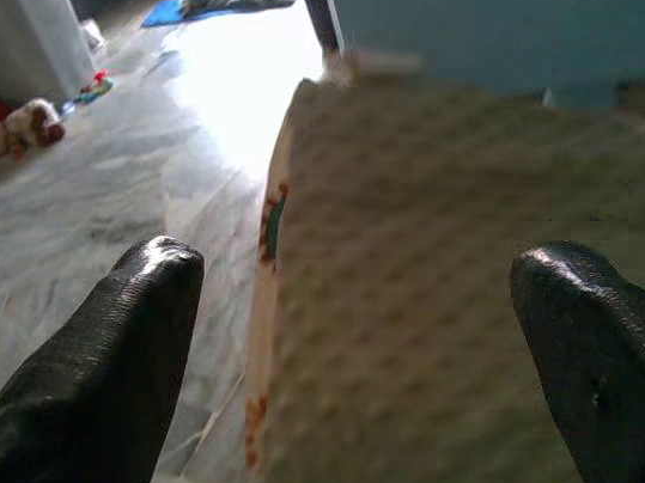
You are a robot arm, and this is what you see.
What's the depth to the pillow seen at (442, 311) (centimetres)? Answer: 26.3 cm.
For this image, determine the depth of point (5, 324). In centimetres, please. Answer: 91.3 cm.
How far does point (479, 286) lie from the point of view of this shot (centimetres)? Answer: 27.0 cm.
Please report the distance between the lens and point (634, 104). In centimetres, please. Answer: 34.9 cm.
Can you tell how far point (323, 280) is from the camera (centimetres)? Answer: 29.0 cm.
